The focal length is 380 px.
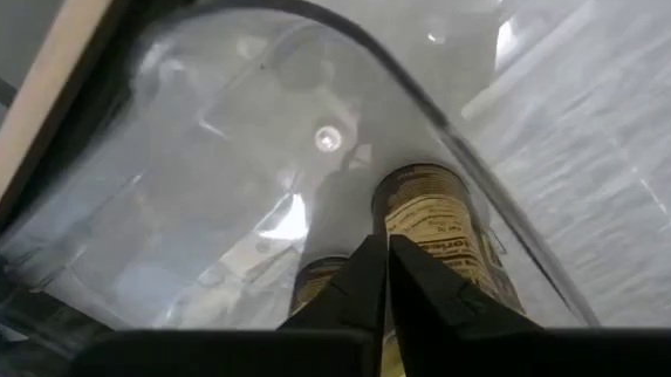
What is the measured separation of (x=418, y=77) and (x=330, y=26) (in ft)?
0.14

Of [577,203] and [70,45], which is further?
[577,203]

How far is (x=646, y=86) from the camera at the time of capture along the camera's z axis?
15.9cm

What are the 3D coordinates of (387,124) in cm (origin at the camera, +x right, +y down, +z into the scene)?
(2.4, -3.0, 17.8)

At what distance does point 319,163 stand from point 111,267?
15.2 centimetres

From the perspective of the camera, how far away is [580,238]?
20.0 centimetres

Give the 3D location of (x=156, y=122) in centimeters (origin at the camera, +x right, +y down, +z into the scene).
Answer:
(-8.8, -3.3, 18.9)

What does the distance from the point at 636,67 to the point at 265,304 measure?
0.767 feet

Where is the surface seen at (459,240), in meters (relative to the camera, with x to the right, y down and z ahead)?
(0.048, 0.020, 0.145)

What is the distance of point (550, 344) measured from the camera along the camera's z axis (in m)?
0.03

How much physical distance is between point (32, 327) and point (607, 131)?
0.35 meters

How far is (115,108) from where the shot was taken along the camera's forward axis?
0.19 meters

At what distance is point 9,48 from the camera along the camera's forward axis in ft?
0.57

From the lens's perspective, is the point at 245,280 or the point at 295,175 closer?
the point at 295,175

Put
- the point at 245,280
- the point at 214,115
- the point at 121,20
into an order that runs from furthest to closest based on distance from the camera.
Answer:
the point at 245,280, the point at 214,115, the point at 121,20

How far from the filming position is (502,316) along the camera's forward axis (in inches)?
2.37

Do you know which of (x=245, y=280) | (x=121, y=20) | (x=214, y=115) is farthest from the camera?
(x=245, y=280)

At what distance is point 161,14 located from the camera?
0.16 meters

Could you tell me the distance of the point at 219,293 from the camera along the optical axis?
243mm

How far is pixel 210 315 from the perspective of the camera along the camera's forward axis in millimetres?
255

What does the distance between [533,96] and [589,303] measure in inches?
5.51

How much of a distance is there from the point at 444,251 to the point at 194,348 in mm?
116

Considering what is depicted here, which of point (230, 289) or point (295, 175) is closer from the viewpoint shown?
point (295, 175)
